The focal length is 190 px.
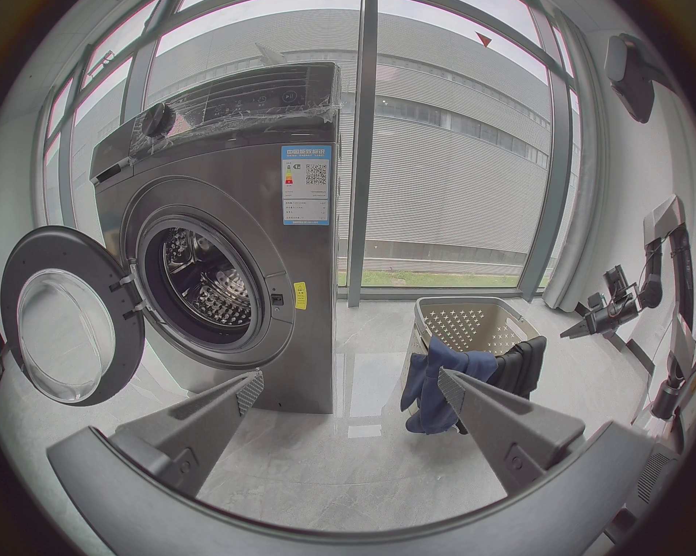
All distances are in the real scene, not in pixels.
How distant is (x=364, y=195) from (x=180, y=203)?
751 millimetres

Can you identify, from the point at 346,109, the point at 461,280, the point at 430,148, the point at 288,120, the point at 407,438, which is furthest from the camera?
the point at 461,280

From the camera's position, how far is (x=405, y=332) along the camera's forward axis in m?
0.948

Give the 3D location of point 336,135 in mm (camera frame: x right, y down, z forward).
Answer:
(-15, -193, 219)

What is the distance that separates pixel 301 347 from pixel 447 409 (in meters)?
0.376

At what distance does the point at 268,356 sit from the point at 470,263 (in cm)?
139.3

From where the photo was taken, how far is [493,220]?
3.564 ft

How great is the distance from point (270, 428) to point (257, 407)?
3.38 inches

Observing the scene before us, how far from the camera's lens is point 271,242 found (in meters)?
0.281

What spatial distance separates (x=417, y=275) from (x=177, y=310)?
1.271 meters

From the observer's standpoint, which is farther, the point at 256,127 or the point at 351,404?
the point at 351,404

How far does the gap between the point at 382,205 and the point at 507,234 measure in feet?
3.298

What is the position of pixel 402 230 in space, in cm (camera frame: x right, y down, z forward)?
(33.0, -28.3, 110.1)

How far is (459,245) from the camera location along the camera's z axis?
1163 mm

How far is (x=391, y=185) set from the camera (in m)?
0.972

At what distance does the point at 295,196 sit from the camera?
0.818ft

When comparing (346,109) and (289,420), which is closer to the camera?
(289,420)

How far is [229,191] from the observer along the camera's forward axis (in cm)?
24.0

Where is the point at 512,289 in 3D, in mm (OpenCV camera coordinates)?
(1447, 103, 1339)

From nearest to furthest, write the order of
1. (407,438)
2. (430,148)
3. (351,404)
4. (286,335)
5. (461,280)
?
(286,335), (407,438), (351,404), (430,148), (461,280)

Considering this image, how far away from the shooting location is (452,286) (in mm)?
1322

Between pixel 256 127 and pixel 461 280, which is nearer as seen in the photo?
pixel 256 127

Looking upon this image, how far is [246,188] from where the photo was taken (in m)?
0.240
